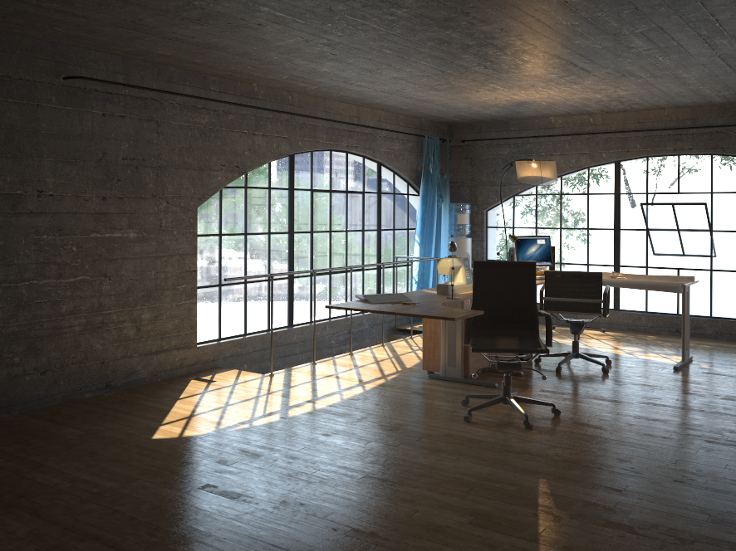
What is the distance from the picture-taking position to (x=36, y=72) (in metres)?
4.90

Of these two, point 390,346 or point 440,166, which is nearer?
point 390,346

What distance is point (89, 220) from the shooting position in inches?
209

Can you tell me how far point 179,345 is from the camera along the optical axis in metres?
6.09

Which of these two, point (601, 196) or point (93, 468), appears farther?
point (601, 196)

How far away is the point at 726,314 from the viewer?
59.1ft

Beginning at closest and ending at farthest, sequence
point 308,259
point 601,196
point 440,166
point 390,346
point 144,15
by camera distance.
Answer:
point 144,15 < point 390,346 < point 440,166 < point 601,196 < point 308,259

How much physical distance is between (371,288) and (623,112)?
30730mm

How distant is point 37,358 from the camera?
5.08 m

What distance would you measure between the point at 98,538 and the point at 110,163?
3.10 meters

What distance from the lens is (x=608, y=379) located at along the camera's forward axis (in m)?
6.00

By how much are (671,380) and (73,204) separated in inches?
189

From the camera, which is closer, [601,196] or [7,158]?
[7,158]

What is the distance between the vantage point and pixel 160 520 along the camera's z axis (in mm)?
3305

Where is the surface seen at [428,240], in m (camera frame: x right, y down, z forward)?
(0.73, -0.43, 8.88)

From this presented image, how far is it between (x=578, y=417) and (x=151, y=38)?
381 centimetres

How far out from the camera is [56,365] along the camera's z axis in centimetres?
520

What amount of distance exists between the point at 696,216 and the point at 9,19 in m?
18.7

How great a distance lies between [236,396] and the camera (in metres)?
5.45

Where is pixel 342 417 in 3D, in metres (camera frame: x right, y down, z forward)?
(-0.16, 0.93, 4.90)

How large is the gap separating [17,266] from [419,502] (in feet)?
10.3

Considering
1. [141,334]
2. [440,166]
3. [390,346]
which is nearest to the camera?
[141,334]

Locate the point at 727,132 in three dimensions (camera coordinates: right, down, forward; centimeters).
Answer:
(384, -153, 767)
